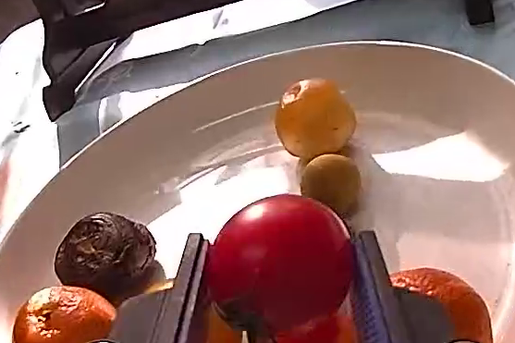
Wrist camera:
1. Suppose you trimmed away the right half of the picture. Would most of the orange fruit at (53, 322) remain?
Yes
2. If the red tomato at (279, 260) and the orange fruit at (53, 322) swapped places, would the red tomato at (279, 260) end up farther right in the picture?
No
